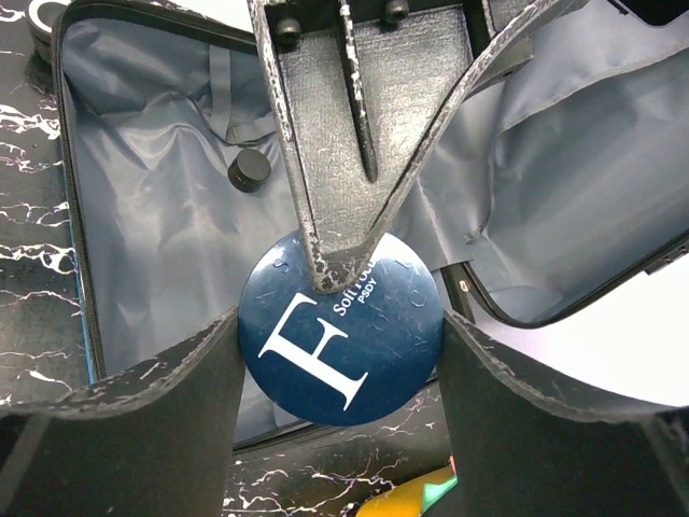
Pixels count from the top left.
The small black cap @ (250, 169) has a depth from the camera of 0.51 m.
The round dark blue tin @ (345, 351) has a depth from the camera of 0.12 m.
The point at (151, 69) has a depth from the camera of 0.44 m.
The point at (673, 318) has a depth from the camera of 0.48 m.
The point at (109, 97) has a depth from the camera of 0.42 m.
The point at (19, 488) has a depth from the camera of 0.05 m.
